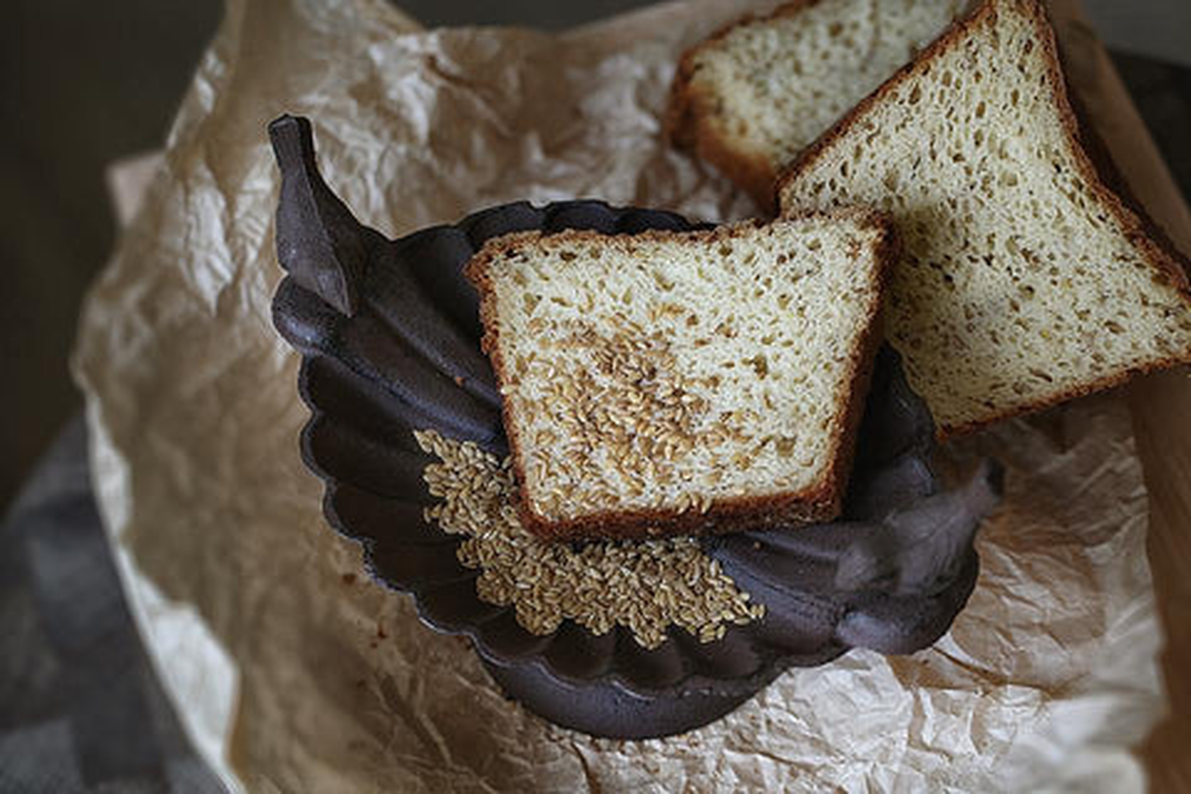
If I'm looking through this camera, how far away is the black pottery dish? 48.4 cm
